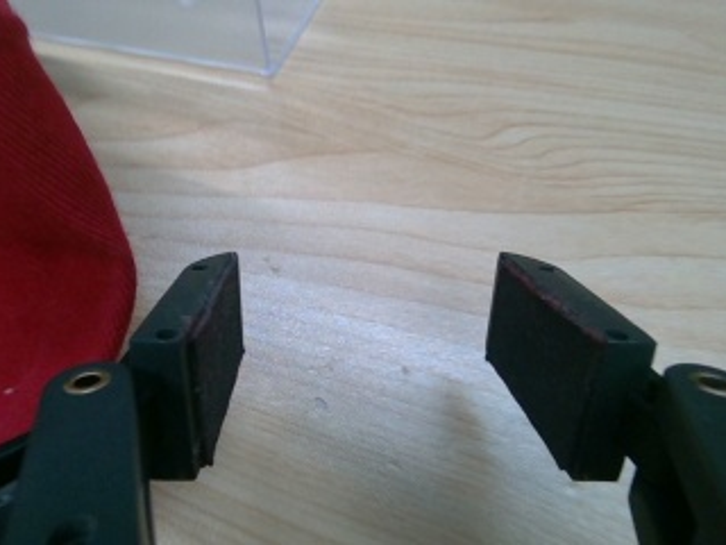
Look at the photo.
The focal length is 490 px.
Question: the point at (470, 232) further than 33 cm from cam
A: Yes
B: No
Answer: B

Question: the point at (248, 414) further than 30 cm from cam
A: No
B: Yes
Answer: A

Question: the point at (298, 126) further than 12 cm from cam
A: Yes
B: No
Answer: A

